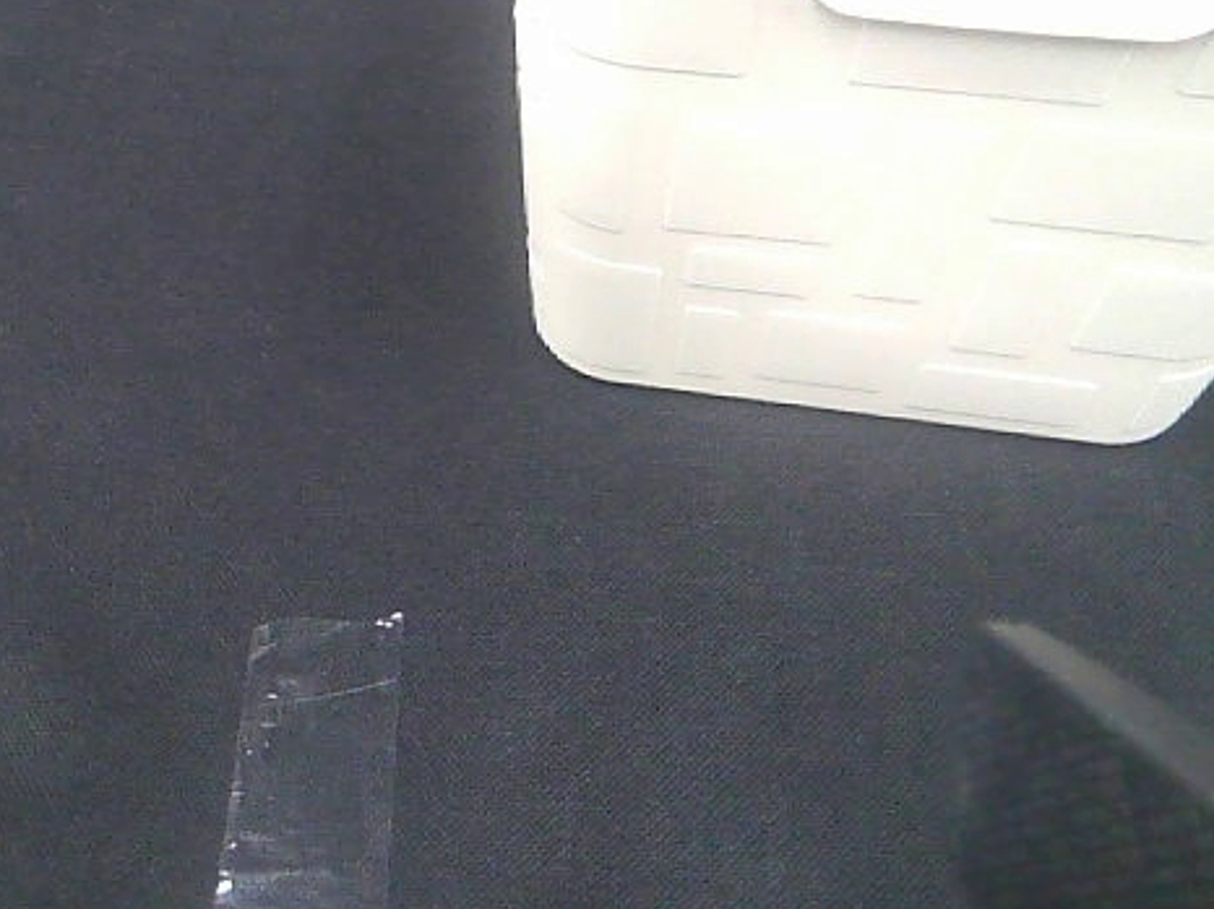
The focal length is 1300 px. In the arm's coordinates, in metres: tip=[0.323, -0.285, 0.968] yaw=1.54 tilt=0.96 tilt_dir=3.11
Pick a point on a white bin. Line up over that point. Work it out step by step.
White bin: pixel (866, 188)
Going straight down, the gripper lands: below the image
Offset right in the image ~ 0.111 m
Offset up in the image ~ 0.185 m
Image right, in the arm's axes = (cos(yaw), sin(yaw)) = (cos(1.54), sin(1.54)) = (0.031, 1.000)
Image up, in the arm's axes = (-sin(yaw), cos(yaw)) = (-1.000, 0.031)
Move = offset right * image right + offset up * image up = 0.111 * (0.031, 1.000) + 0.185 * (-1.000, 0.031) = (-0.182, 0.117) m
Target = tip + move = (0.323, -0.285) + (-0.182, 0.117) = (0.141, -0.168) m
Distance to move = sqrt((-0.182)**2 + 0.117**2) = 0.216 m
Lined up before moving (within 0.02 m)? 0.216 >= 0.02, so no
